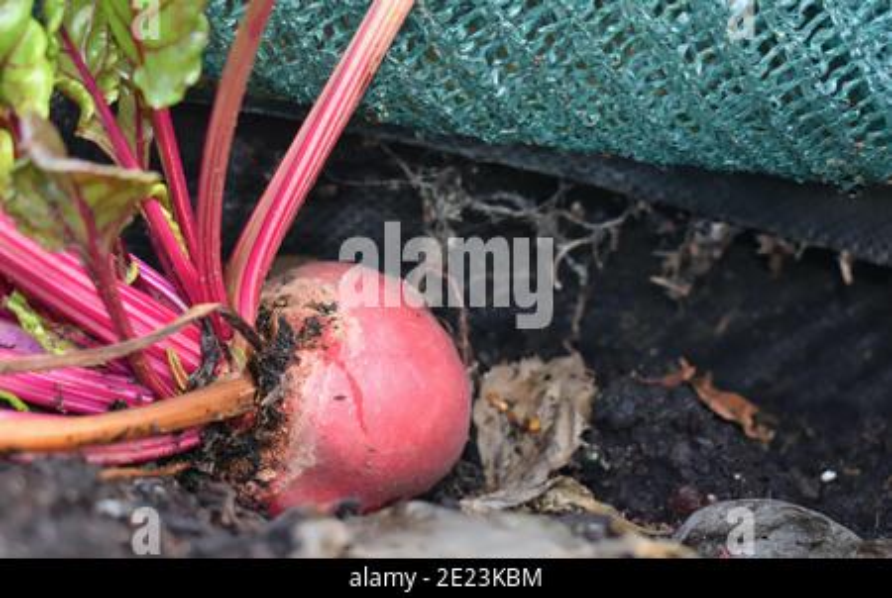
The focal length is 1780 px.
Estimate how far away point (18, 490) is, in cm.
42.8
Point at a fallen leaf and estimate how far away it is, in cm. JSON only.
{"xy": [530, 426], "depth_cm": 59.5}
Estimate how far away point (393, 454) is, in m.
0.526
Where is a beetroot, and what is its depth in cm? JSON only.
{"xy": [359, 393], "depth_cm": 52.0}
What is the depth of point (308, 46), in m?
0.535
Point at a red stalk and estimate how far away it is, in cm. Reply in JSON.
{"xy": [131, 163], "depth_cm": 50.4}
